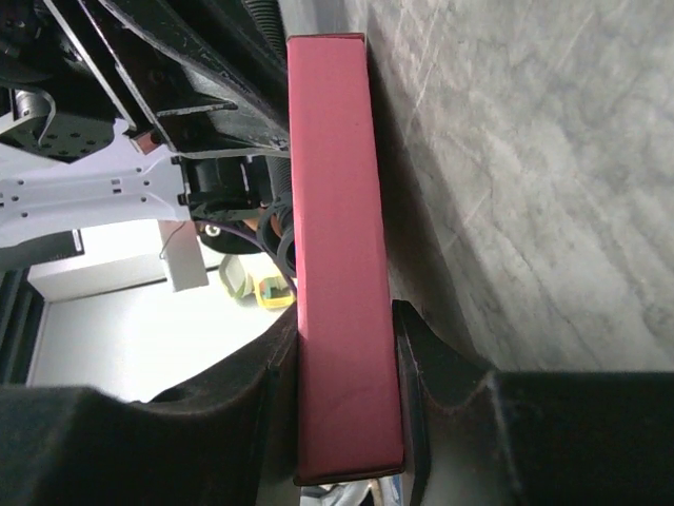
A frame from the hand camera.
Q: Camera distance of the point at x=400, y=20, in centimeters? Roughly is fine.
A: 11
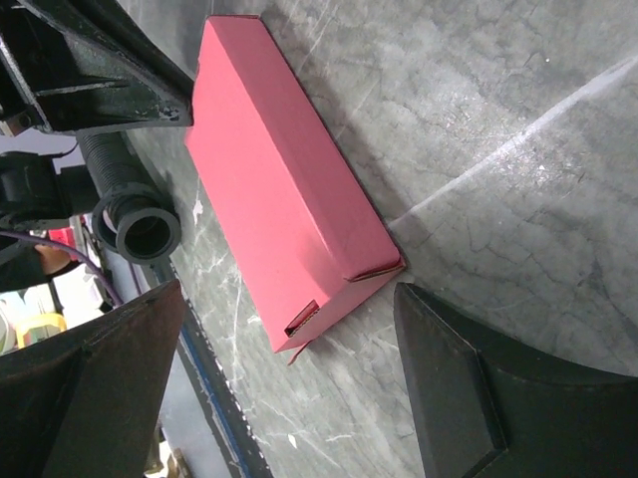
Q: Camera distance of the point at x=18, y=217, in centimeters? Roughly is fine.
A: 46
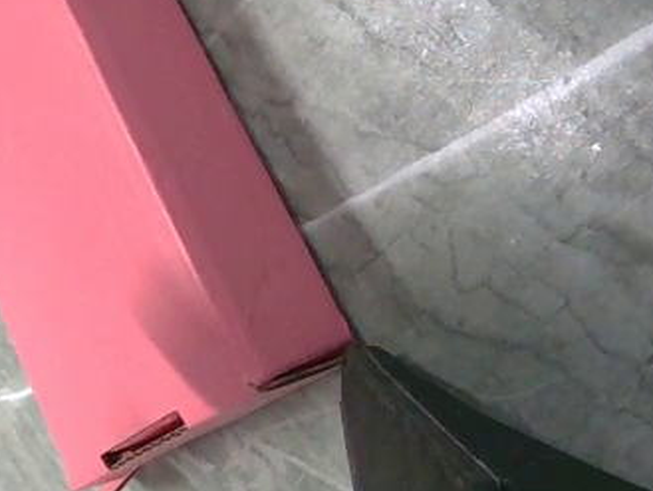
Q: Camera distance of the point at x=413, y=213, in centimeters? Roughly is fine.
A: 14
